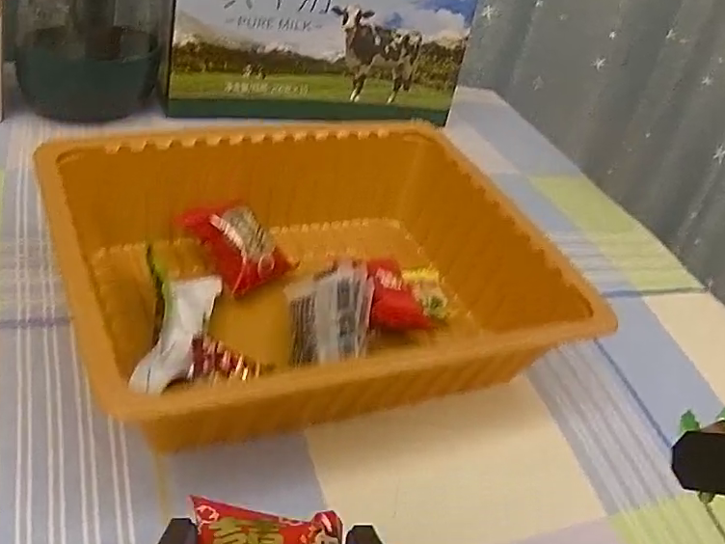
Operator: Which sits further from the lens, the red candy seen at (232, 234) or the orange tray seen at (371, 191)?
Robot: The orange tray.
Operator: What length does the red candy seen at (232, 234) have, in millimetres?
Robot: Approximately 53 millimetres.
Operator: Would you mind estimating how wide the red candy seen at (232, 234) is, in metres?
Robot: Approximately 0.034 metres.
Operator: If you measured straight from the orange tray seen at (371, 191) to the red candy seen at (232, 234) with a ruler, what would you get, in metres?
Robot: Approximately 0.125 metres.
